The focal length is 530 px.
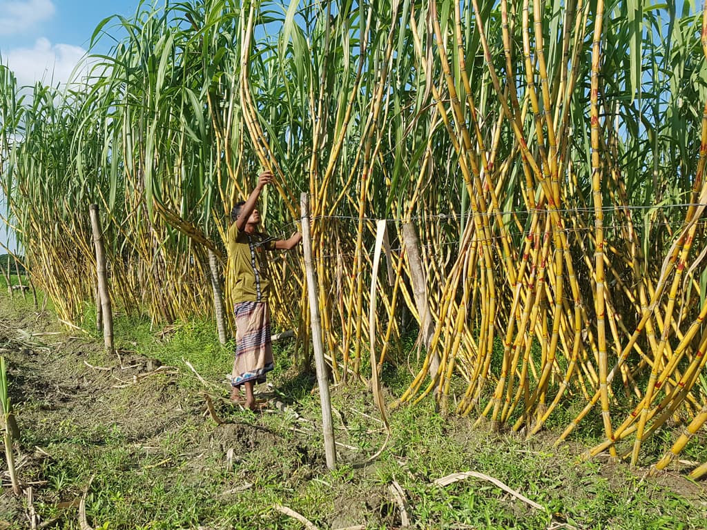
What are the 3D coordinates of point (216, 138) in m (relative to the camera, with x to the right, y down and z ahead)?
(-0.72, -0.66, 2.79)

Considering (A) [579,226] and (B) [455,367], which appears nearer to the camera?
(A) [579,226]

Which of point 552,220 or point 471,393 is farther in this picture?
point 471,393

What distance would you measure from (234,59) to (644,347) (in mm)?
2302

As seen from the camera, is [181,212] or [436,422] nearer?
[436,422]

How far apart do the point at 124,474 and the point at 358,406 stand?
3.13ft

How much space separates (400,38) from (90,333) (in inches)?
132

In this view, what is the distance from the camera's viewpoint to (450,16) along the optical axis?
5.73ft

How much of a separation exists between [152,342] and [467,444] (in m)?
2.47

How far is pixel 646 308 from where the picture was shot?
5.16 ft

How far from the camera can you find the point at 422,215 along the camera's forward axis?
228 cm

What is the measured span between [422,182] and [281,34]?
37.1 inches

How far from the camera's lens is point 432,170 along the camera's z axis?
213 cm

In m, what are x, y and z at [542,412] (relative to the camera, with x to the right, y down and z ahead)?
(0.66, 0.51, 1.85)

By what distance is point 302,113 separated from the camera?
239cm

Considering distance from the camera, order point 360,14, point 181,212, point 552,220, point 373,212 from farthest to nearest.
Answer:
point 181,212
point 373,212
point 360,14
point 552,220

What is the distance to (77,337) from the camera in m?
3.96

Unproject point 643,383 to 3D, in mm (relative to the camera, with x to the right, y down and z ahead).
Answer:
(1237, 506, 2277)

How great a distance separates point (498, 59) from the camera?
1.87m

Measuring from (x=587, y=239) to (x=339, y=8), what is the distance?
1.35 metres

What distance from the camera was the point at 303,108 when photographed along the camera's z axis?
236 cm

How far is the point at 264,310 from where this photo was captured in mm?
2521

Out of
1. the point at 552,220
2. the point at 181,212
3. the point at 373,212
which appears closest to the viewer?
the point at 552,220
